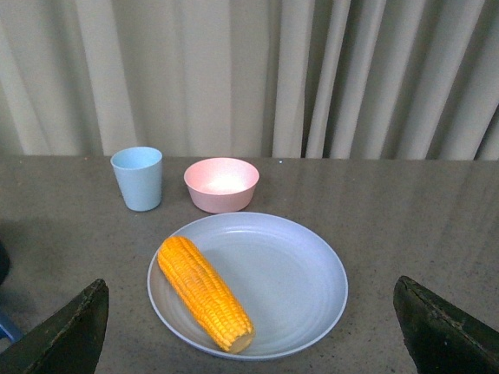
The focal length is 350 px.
Question: How far away does the corn @ 205,292 sit from the point where this was shot?
Answer: about 342 mm

Question: Need the left-right offset of the plate @ 285,275 wrt the fingertips.
Answer: right by 70 mm

Question: how far is the corn @ 205,292 off the gripper centerline, left or right?
Answer: left by 25 mm

Question: Along the direction of approach, how far does the plate @ 285,275 lie ahead of the tips?
Answer: about 252 mm

Question: In the hand cam, gripper up or down to aim squarely at the corn @ 205,292?
Answer: down

